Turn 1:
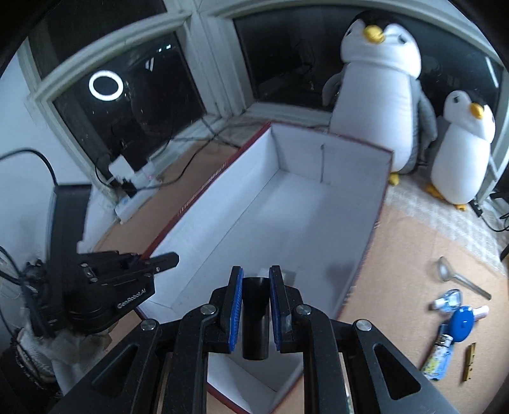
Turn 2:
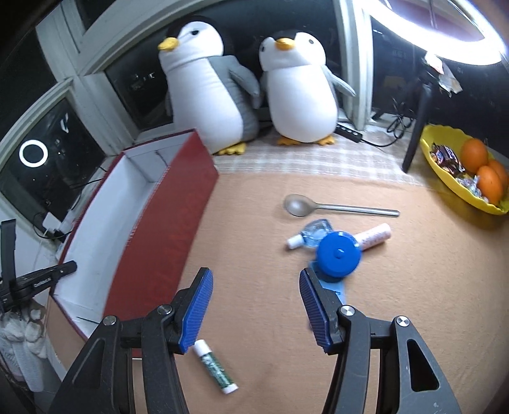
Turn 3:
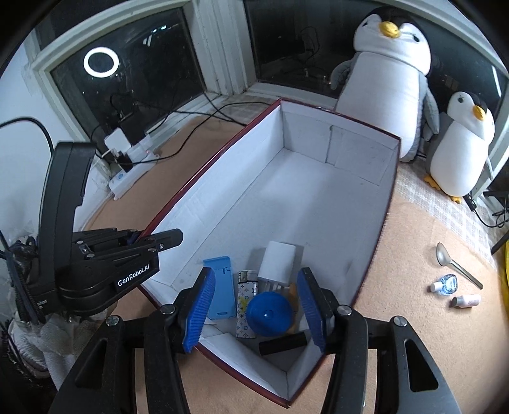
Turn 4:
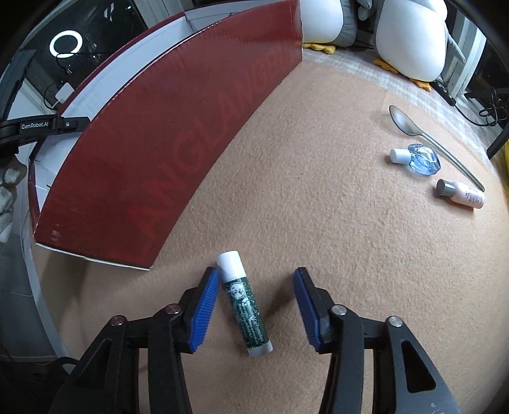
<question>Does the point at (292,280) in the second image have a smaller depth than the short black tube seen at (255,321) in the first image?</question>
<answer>no</answer>
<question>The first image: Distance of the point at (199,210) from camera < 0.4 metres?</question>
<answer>yes</answer>
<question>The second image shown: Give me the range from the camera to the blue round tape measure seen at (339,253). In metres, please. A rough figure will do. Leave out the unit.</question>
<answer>0.19</answer>
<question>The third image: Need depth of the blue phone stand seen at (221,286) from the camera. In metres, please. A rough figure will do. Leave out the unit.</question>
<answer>0.23</answer>
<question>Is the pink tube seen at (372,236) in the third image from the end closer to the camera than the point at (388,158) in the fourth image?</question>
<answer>no</answer>
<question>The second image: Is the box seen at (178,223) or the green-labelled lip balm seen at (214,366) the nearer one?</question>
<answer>green-labelled lip balm</answer>
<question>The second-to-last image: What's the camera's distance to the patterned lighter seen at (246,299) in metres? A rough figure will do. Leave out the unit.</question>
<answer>0.21</answer>
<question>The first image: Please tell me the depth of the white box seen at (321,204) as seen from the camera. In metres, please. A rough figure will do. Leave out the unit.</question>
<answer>0.29</answer>
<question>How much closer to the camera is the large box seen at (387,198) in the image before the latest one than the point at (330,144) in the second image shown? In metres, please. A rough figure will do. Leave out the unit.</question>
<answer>0.16</answer>
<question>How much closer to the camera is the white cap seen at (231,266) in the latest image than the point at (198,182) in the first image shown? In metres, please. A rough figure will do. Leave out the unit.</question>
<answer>0.27</answer>
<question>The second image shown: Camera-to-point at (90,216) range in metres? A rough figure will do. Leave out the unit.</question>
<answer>0.25</answer>
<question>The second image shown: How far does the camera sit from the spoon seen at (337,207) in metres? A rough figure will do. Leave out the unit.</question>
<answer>0.25</answer>
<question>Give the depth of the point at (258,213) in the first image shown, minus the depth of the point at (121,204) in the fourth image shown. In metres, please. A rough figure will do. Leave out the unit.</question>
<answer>0.22</answer>
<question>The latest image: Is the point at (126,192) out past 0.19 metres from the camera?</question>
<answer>no</answer>
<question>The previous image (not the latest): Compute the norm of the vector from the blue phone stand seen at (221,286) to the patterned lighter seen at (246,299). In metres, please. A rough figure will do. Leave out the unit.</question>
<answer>0.04</answer>
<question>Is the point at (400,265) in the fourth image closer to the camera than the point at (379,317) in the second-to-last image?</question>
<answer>yes</answer>
